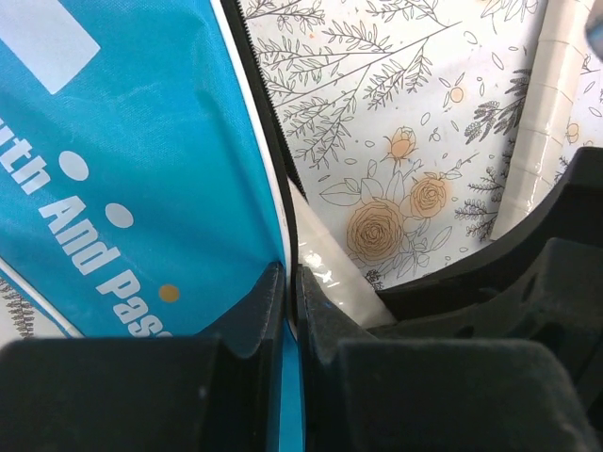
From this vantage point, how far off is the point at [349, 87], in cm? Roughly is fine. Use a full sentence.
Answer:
From where the picture was taken, the point at [349, 87] is about 21 cm away.
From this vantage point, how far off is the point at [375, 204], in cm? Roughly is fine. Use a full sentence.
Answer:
Looking through the camera, the point at [375, 204] is about 23 cm away.
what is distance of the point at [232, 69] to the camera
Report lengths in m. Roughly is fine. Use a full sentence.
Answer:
Seen from the camera, the point at [232, 69] lies at a depth of 0.13 m.
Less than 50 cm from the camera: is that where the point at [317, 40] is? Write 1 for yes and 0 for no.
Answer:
1
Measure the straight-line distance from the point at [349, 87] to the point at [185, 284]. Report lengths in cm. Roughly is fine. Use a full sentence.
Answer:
The real-world distance between the point at [349, 87] and the point at [185, 284] is approximately 14 cm.
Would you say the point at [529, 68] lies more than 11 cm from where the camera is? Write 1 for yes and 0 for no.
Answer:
1
